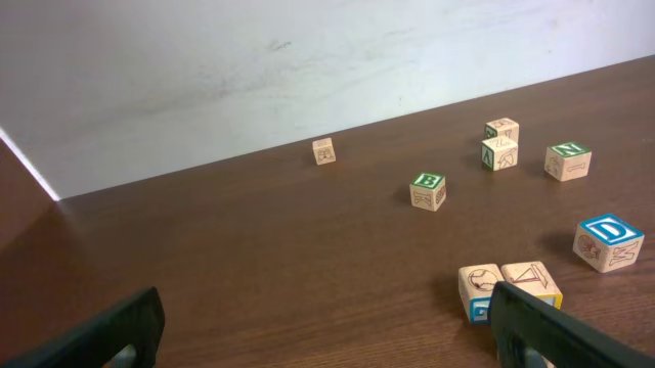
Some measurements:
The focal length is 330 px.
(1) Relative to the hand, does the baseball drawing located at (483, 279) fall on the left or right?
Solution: Right.
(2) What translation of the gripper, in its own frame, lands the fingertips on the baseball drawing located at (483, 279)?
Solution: Right 11.8cm, down 10.3cm and forward 12.4cm.
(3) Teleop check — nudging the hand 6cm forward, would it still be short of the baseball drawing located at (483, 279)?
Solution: Yes.
